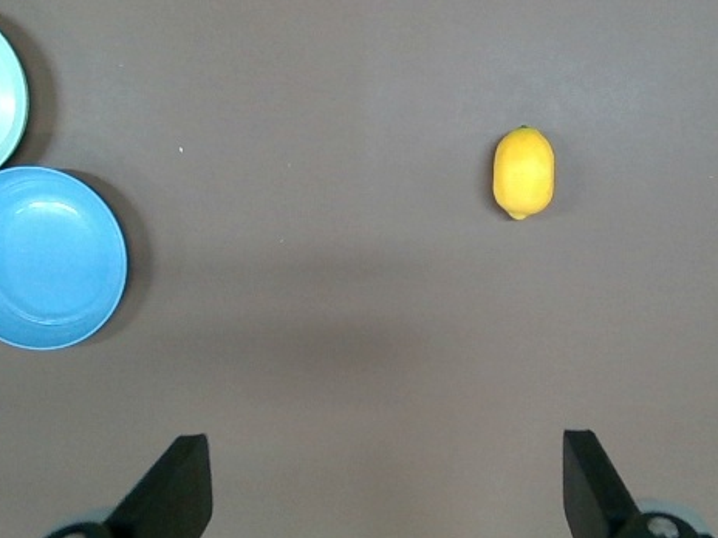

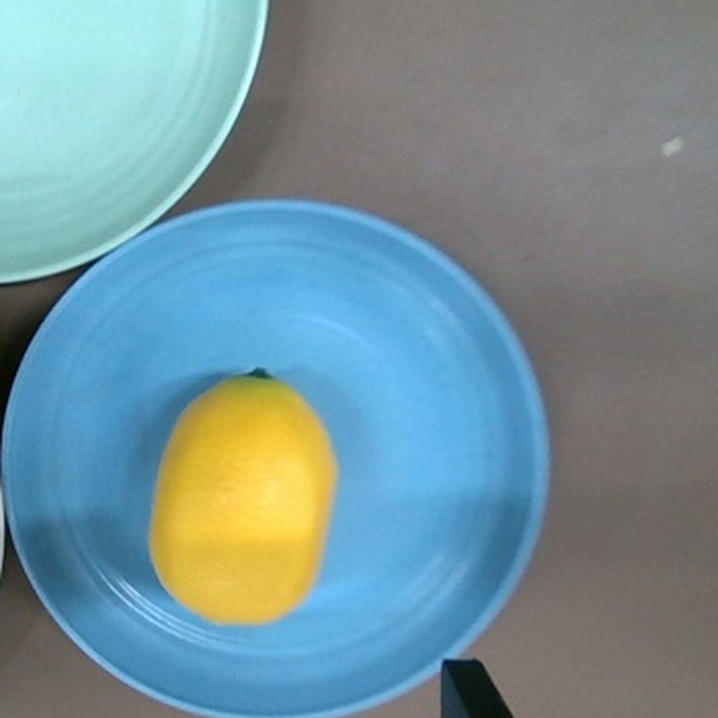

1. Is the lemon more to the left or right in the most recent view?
left
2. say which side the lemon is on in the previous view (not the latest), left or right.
right
